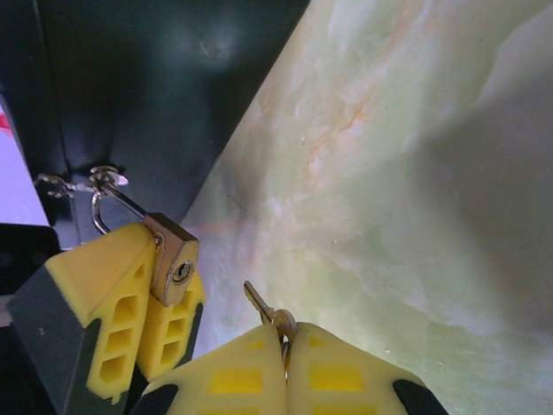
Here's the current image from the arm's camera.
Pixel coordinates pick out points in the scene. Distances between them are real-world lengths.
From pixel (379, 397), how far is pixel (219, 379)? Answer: Roughly 3.1 centimetres
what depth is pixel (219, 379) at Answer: Roughly 7.0 centimetres
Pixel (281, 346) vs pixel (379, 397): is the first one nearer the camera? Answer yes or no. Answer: No
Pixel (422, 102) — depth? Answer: Roughly 7.6 centimetres
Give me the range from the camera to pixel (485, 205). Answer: Roughly 6.7 centimetres
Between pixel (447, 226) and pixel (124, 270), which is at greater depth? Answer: Pixel (124, 270)
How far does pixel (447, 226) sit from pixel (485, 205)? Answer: Roughly 1.0 centimetres
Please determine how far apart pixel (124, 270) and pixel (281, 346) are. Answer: Roughly 7.4 centimetres
